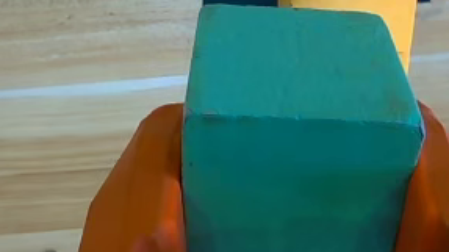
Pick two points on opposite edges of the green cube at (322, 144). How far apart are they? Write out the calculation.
True size ≈ 4.1 cm
Edges: (181, 137), (421, 149)
Size in the image = sqrt((421 - 181)^2 + (149 - 137)^2) = 240 px
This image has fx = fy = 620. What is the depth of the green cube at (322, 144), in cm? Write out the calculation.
Depth = focal length * true size / size in the image = 620 * 4.1 / 240 = 10.6 cm
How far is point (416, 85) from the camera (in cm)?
30.0
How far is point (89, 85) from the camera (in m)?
0.29
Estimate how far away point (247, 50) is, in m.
0.12
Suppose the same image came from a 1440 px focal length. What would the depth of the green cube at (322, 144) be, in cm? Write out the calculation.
Depth = focal length * true size / size in the image = 1440 * 4.1 / 240 = 24.6 cm
